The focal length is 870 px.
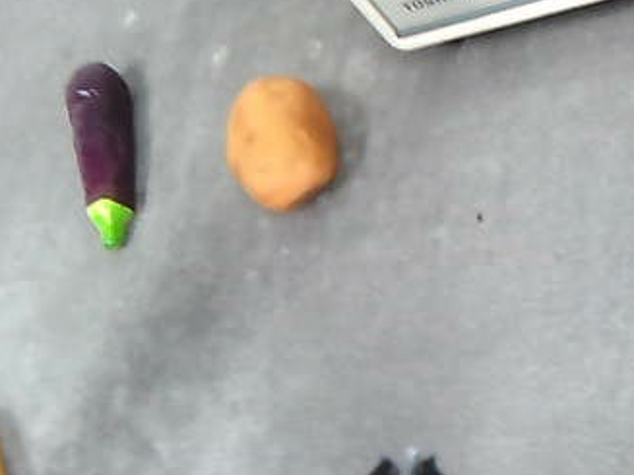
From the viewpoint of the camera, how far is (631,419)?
346 millimetres

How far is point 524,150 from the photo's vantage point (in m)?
0.444

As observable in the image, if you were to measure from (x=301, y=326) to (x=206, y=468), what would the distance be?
9.3cm

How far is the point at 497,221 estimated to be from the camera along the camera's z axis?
1.422 feet

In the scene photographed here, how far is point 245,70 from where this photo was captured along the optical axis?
0.625 metres

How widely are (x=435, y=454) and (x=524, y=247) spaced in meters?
0.109

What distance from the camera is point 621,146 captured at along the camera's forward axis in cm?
40.9

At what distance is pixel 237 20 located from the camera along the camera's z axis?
658mm

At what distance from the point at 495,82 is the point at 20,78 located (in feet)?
1.640

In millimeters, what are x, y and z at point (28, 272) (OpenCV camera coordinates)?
(-211, 27, 675)

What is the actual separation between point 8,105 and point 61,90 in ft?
0.239

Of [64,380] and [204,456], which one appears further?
[64,380]

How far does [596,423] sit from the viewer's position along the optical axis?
35.4 cm

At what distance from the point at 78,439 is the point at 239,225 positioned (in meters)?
0.166

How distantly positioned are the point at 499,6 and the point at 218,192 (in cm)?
22.3

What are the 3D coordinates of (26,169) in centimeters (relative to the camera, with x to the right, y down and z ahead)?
(-23.2, -5.3, 74.5)

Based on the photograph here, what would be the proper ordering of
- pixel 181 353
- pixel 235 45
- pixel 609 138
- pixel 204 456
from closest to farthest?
1. pixel 609 138
2. pixel 204 456
3. pixel 181 353
4. pixel 235 45

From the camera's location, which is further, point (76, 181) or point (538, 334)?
point (76, 181)

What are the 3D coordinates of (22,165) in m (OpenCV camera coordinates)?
(-0.237, -0.057, 0.750)

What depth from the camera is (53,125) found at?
751 millimetres

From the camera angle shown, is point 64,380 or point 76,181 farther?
point 76,181

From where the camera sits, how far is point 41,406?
1.944 feet

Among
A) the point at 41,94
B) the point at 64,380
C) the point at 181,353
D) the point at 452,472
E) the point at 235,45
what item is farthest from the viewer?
the point at 41,94
